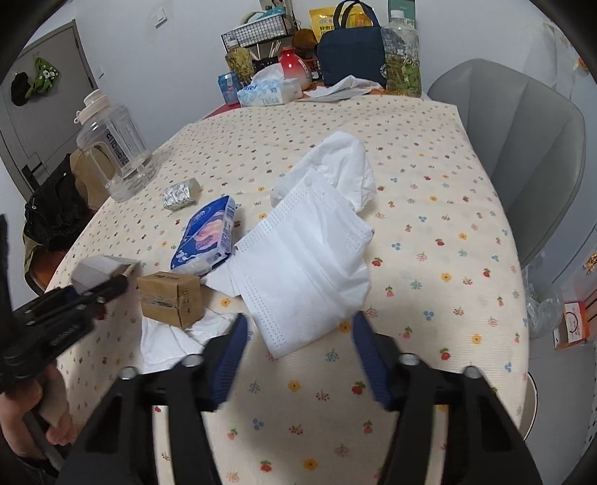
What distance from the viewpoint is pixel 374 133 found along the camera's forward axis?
0.295 meters

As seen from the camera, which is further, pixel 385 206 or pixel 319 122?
pixel 319 122

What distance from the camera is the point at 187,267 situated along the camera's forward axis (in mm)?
159

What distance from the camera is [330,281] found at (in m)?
0.140

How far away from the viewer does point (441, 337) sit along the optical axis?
0.373ft

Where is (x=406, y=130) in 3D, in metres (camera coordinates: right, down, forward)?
(0.162, -0.172, 0.293)

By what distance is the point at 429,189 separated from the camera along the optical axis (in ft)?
0.657

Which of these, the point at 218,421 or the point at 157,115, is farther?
the point at 157,115

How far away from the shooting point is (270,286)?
0.148 meters

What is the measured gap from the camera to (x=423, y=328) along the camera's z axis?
0.397 feet

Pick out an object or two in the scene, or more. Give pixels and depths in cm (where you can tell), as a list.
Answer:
- grey chair [513,149]
- blue tissue pack [206,235]: 16.8 cm
- small cardboard box [171,299]: 13.2 cm
- white face mask [303,269]: 15.0 cm

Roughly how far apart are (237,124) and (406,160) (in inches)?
14.47

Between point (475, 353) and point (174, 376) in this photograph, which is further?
point (475, 353)

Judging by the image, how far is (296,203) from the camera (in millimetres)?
163

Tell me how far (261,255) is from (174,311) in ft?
0.237

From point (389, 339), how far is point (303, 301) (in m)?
0.063

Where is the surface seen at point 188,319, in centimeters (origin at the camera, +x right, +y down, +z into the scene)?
(-7.5, 5.2, 13.9)

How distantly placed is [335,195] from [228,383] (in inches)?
4.87
